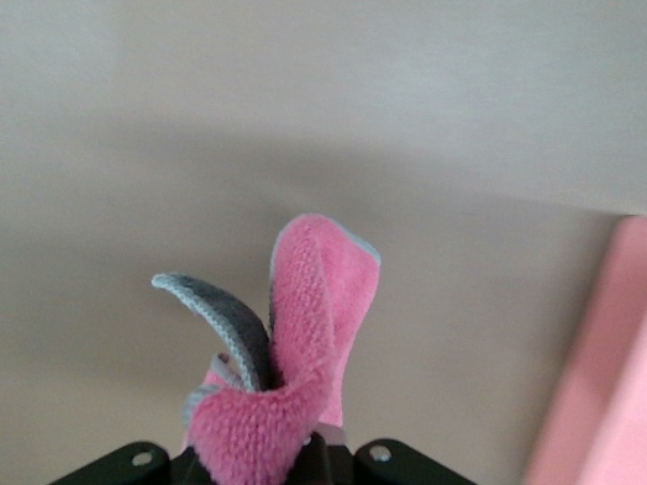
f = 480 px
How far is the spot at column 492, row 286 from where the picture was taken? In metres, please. It's about 0.460 m away.
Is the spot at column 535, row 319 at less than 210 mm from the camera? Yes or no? no
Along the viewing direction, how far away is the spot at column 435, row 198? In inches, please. It's 17.5 in away.
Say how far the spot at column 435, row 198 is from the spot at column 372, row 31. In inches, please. I get 6.3 in.
